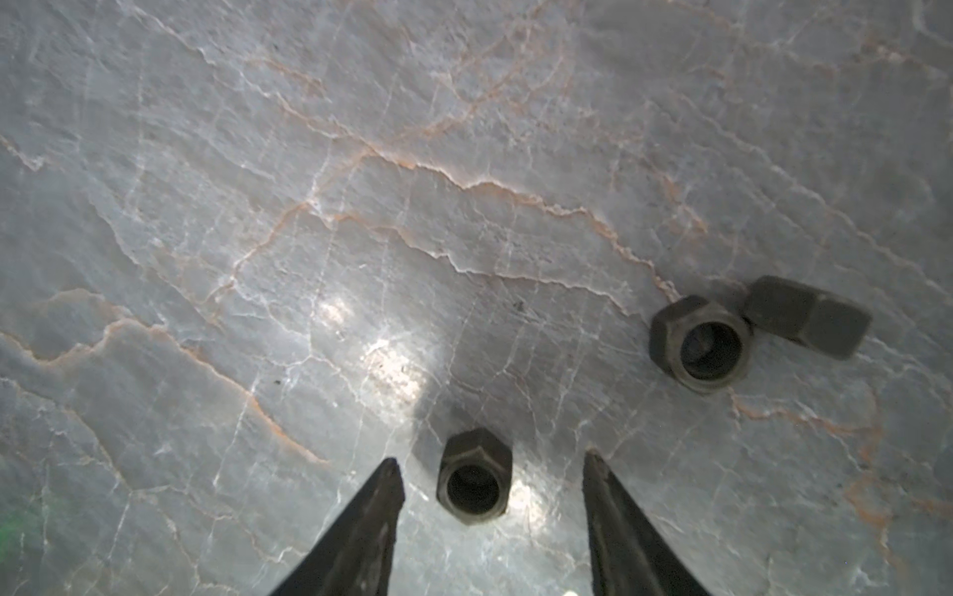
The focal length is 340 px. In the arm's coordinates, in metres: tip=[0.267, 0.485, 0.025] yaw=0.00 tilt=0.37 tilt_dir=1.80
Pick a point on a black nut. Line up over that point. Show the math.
Black nut: pixel (474, 479)
Where the gripper would land: (500, 484)
Offset right in the picture ≈ -0.008 m
Offset up in the picture ≈ -0.003 m
Picture right, in the arm's axes = (cos(yaw), sin(yaw)) = (cos(0.00), sin(0.00)) = (1.000, 0.000)
Picture up, in the arm's axes = (-sin(yaw), cos(yaw)) = (0.000, 1.000)
Move = offset right × picture right + offset up × picture up = -0.008 × (1.000, 0.000) + (-0.003) × (0.000, 1.000) = (-0.008, -0.003) m
New position = tip + move = (0.267, 0.485) + (-0.008, -0.003) = (0.259, 0.482) m
Length of the move = √((-0.008)² + (-0.003)²) = 0.009 m
Lined up to begin with (within 0.02 m)? 0.009 < 0.02, so yes
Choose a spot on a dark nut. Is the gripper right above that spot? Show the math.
Dark nut: pixel (795, 311)
Where the gripper would land: (500, 484)
Offset right in the picture ≈ 0.065 m
Offset up in the picture ≈ 0.049 m
Picture right, in the arm's axes = (cos(yaw), sin(yaw)) = (cos(0.00), sin(0.00)) = (1.000, 0.000)
Picture up, in the arm's axes = (-sin(yaw), cos(yaw)) = (0.000, 1.000)
Move = offset right × picture right + offset up × picture up = 0.065 × (1.000, 0.000) + 0.049 × (0.000, 1.000) = (0.065, 0.049) m
New position = tip + move = (0.267, 0.485) + (0.065, 0.049) = (0.332, 0.534) m
Length of the move = √(0.065² + 0.049²) = 0.081 m
Lined up (within 0.02 m)? 0.081 ≥ 0.02, so no
